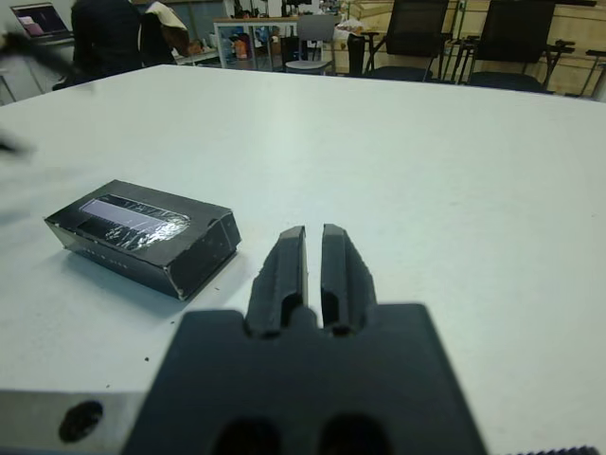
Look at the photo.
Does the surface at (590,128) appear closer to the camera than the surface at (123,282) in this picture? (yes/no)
no
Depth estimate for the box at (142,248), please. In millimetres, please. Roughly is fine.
around 155 millimetres
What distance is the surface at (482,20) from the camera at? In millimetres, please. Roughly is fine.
around 2040 millimetres
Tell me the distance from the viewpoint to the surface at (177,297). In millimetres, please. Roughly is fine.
around 160 millimetres
